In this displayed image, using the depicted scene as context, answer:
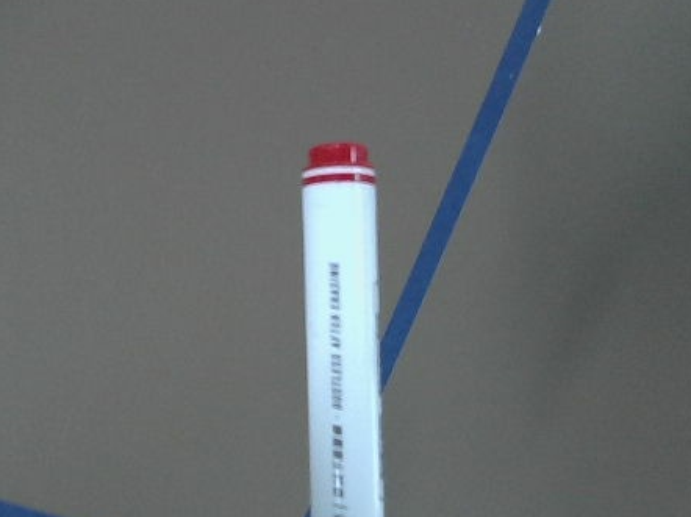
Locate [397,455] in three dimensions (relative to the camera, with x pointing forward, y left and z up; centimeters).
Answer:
(32.7, -2.3, -8.8)

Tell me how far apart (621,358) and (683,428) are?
51 mm

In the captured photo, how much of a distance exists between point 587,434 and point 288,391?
0.143 m

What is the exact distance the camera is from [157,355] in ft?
0.969

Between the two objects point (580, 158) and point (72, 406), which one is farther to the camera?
point (580, 158)

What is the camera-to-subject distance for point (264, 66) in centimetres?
28.6

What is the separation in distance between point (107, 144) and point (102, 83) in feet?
0.076

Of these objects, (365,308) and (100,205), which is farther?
(100,205)

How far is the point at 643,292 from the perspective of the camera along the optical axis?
340 millimetres

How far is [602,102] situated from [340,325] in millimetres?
230

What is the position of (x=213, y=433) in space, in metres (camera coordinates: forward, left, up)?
(0.306, 0.056, -0.075)

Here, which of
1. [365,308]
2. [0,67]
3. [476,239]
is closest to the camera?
[365,308]

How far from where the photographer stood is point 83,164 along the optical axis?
0.277 metres

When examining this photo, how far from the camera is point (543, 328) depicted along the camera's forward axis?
332 millimetres

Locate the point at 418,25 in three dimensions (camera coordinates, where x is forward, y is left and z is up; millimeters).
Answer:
(297, -29, 95)

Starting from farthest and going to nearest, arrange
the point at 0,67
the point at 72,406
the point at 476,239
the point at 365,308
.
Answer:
the point at 476,239
the point at 72,406
the point at 0,67
the point at 365,308

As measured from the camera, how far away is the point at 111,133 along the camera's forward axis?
277 millimetres

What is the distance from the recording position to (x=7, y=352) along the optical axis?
28.2 cm

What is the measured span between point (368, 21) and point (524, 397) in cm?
17.9

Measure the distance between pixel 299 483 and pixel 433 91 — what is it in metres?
0.178

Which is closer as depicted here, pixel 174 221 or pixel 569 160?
pixel 174 221

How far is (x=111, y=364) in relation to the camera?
292mm

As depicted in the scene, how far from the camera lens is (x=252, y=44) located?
28.4 cm
